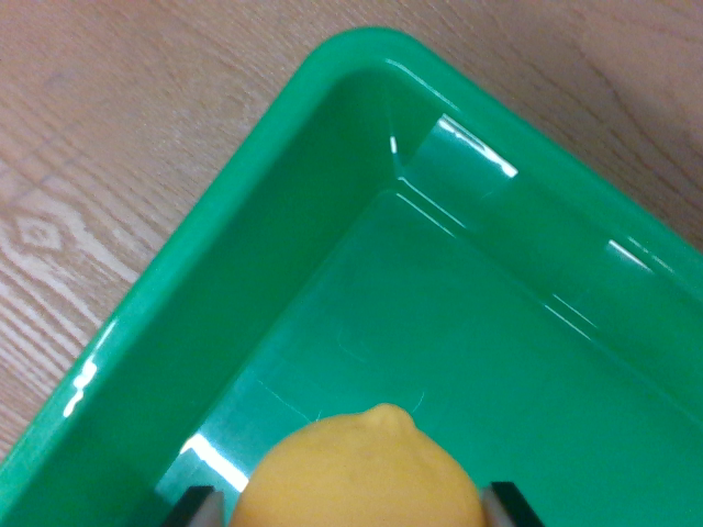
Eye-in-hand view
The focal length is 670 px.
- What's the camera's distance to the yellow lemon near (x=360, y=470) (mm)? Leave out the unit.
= 122
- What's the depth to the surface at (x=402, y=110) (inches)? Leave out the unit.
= 8.5
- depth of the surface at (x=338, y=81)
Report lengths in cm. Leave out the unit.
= 19.4
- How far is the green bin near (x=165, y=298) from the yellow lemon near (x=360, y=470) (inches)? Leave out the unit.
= 4.1
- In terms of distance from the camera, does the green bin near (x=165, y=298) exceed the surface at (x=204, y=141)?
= No
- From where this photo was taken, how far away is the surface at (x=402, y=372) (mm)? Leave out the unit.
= 334
